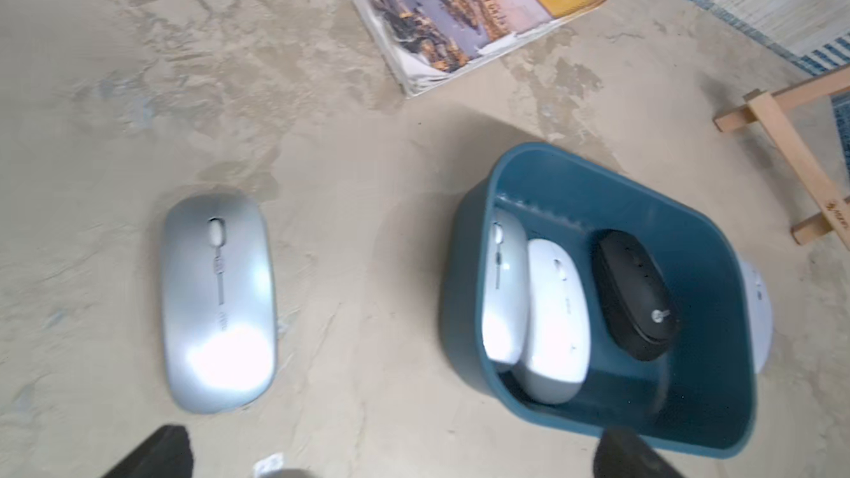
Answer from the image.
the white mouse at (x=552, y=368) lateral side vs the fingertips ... Right.
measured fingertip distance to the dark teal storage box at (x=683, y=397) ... 36.1 cm.
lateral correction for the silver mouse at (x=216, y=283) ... Left.
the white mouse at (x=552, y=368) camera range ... 28.2 cm.
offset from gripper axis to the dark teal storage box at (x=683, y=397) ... 23.4 cm right, then 20.4 cm down.
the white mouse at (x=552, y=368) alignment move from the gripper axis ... 10.1 cm right, then 13.0 cm down.
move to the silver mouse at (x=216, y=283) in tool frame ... 9.5 cm left, then 4.8 cm down, then 12.0 cm forward.
